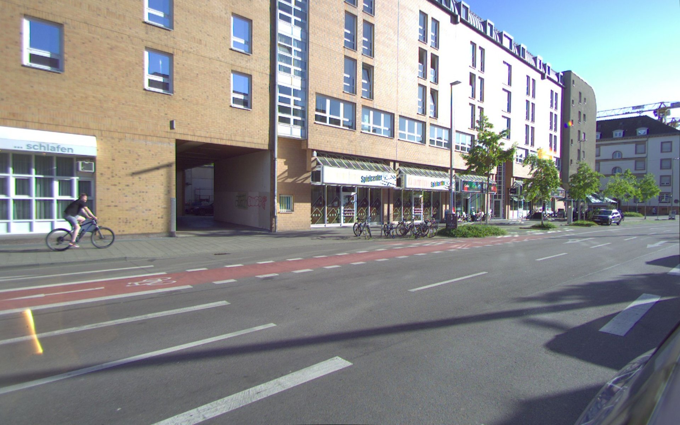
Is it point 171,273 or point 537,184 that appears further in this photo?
point 537,184

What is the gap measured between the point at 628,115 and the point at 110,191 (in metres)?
96.5

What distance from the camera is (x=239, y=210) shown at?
22275mm

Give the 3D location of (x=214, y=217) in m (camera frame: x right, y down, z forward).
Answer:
(-8.81, 0.66, 25.51)

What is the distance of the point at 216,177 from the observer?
82.3ft

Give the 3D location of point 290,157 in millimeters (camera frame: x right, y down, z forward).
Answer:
(-2645, -2881, 20657)

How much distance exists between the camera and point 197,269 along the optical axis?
8.71 m

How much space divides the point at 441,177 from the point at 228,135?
708 inches

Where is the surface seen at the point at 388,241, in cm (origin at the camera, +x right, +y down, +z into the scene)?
(248, 147, 1643)

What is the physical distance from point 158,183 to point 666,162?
89.1m

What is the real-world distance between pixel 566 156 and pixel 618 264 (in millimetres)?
47089

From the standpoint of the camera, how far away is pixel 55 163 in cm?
1332

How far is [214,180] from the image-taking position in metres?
25.4

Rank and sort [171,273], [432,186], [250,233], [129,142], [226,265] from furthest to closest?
[432,186], [250,233], [129,142], [226,265], [171,273]

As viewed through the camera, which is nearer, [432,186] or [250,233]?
[250,233]

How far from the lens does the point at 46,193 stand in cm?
1329

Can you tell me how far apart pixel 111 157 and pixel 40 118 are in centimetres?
248

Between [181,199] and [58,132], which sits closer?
[58,132]

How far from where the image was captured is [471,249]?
13136 millimetres

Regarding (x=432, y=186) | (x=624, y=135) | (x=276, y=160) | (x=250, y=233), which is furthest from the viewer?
(x=624, y=135)

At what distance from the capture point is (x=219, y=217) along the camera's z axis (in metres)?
24.8

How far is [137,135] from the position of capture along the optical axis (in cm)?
1489

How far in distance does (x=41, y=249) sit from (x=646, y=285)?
16.0 m
